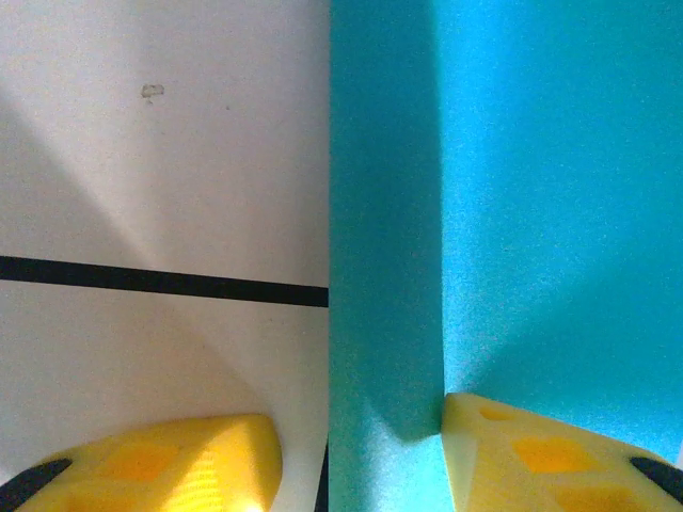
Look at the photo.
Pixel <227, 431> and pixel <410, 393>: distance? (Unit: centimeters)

3.2 centimetres

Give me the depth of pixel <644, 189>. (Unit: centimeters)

7.9 centimetres

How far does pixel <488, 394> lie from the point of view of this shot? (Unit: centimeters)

8.4 centimetres

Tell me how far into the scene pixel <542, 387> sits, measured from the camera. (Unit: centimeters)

8.5 centimetres

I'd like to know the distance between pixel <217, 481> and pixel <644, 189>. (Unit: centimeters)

9.3 centimetres

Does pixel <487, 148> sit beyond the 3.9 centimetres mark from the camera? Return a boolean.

true

